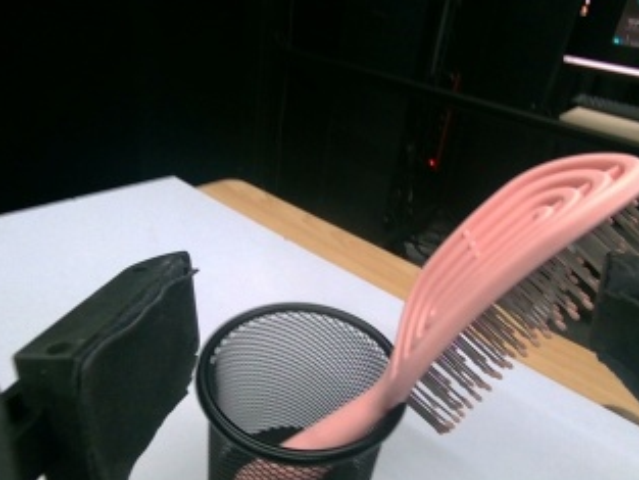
[request] between the cup at pixel <297, 405> and the surface at <388, 311> which is further from camera
[reply] Probably the surface at <388, 311>.
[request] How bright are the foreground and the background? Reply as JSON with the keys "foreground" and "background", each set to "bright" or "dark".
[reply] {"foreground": "bright", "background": "dark"}
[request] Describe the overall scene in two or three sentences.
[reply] A hairbrush stands tilted in a mesh holder on a white surface with a wooden edge behind it. Dark gripper fingers show at the left and right sides of the view. The background is mostly dark, with a small red light and part of some equipment visible.
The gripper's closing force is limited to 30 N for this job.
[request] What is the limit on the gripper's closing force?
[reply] 30 N
[request] Tell me the distance between the cup at pixel <297, 405> and the surface at <248, 123>.
[reply] About 48.8 inches apart.
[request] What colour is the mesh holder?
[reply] Black
[request] What's the z-distance of the surface at <205, 387> from the camera?
[reply] The depth is 6.9 inches.
